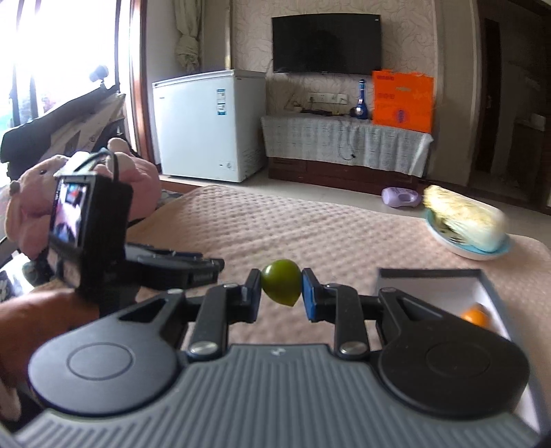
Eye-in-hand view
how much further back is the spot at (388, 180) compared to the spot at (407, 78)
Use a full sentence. The depth of the spot at (388, 180) minus the depth of the spot at (407, 78) comes out to 0.37 meters.
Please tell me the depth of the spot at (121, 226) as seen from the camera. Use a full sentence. The distance from the camera to the spot at (121, 226) is 0.14 meters.
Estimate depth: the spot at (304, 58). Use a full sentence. The range from the camera to the spot at (304, 58) is 1.83 meters.
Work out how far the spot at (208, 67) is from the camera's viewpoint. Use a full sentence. The depth at the spot at (208, 67) is 2.22 meters.
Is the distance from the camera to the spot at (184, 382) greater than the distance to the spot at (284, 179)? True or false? False
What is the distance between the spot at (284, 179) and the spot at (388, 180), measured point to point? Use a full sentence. Taking depth into account, the spot at (284, 179) and the spot at (388, 180) are 0.80 meters apart.
